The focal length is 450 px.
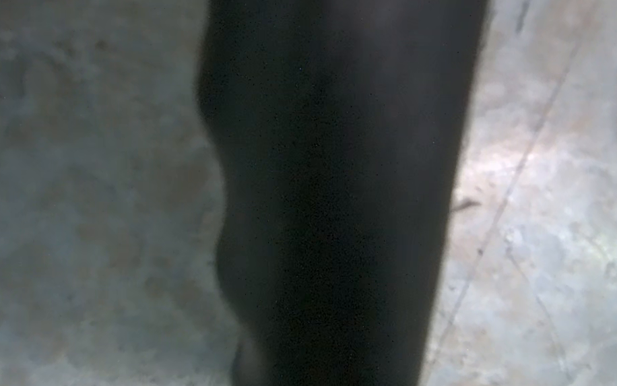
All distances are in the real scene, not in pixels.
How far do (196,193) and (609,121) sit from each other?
2.94 inches

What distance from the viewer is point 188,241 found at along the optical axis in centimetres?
8.7

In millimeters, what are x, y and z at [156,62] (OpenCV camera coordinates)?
(-24, -19, 70)

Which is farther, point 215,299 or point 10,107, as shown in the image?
point 215,299

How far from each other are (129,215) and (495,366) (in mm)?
86

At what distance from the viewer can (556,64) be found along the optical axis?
7.3cm

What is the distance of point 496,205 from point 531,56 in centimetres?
2.7

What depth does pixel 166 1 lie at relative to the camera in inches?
2.59

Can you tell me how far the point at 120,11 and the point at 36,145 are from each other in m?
0.026

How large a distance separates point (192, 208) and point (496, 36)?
0.059m

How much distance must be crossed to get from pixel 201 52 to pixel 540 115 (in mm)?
59

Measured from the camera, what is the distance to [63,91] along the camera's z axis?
0.072 metres

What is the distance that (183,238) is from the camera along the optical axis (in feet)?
0.285

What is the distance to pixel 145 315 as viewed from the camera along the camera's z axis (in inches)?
3.76

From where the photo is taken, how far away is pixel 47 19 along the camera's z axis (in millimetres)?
66

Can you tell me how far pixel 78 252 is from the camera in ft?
0.286

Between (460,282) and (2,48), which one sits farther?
(460,282)

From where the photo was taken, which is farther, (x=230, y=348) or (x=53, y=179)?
(x=230, y=348)

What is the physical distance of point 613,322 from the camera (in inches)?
4.11

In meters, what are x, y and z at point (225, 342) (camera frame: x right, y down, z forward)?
(-0.017, 0.028, 0.100)

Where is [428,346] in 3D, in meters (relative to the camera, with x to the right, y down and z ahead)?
(0.026, 0.030, 0.104)
